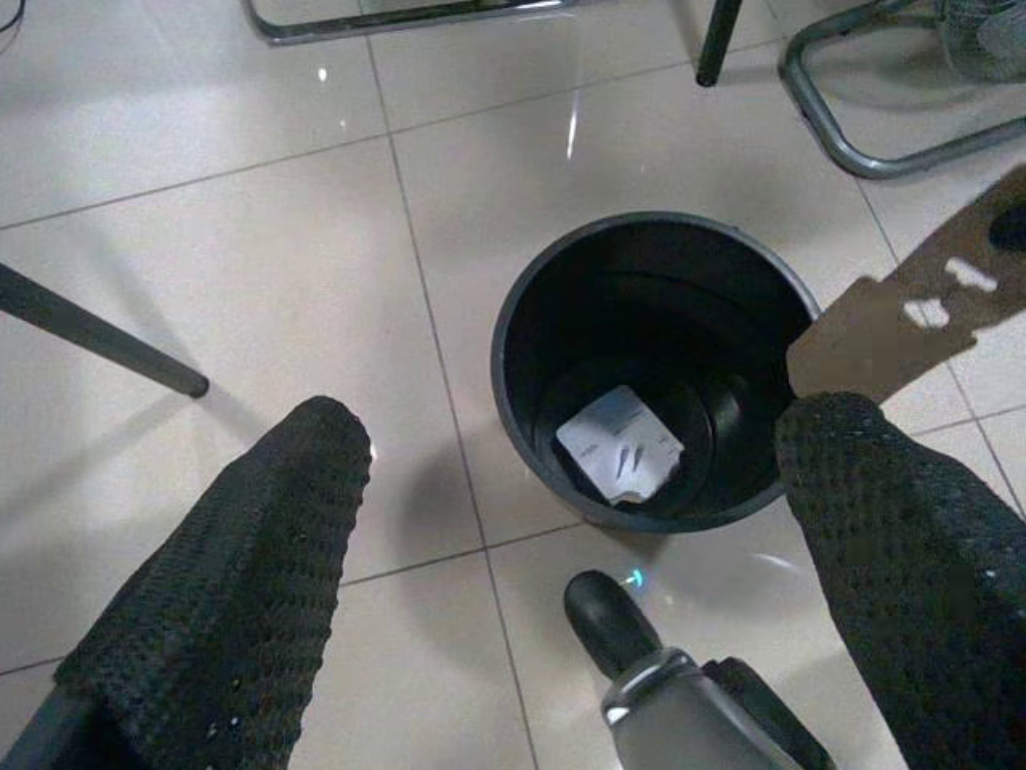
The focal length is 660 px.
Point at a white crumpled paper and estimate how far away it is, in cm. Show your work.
Position in the image: (621, 446)
Edge pixels: (586, 407), (658, 488)
Size in the image = sqrt((658 - 586)**2 + (488 - 407)**2) = 108 px
Physical size ~ 11.3 cm
Depth = focal length * physical size / size in the image = 660 * 11.3 / 108 = 69.1 cm
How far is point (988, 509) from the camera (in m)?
0.07
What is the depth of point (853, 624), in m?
0.08
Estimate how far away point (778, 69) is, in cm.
86.1
